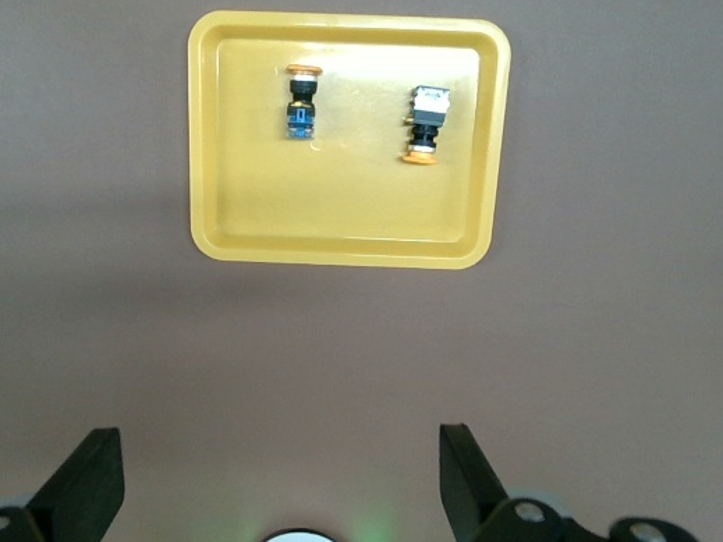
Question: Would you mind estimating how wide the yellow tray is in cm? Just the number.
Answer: 33.2

